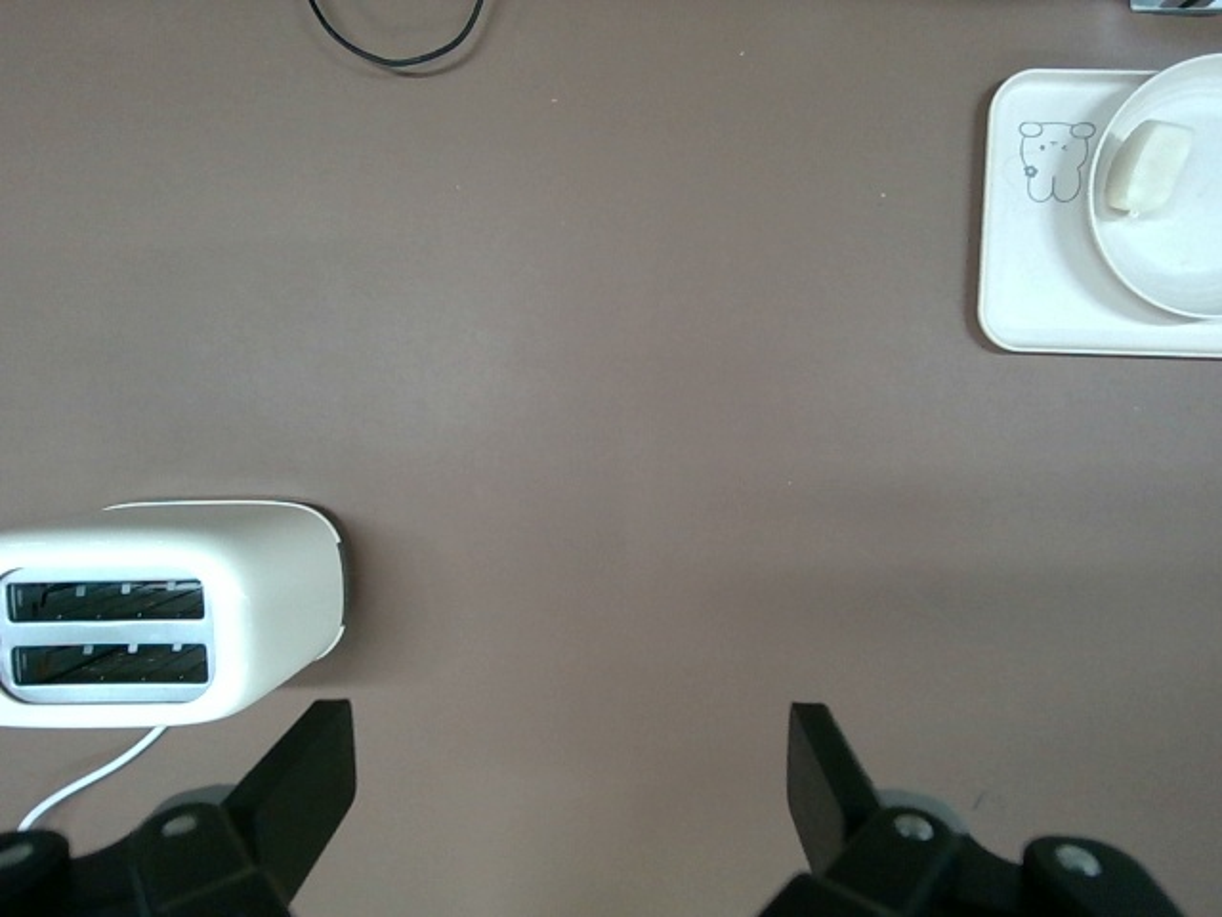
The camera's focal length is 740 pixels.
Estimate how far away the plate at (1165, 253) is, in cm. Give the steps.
Actual size ≈ 17.2 cm
Edge pixels: (1154, 77), (1154, 304)
Apparent size = 304 - 77 = 227 px
Distance = focal length · actual size / apparent size = 740 · 17.2 / 227 = 56.1 cm
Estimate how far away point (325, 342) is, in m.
0.612
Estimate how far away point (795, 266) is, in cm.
60.1
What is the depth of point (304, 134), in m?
0.602
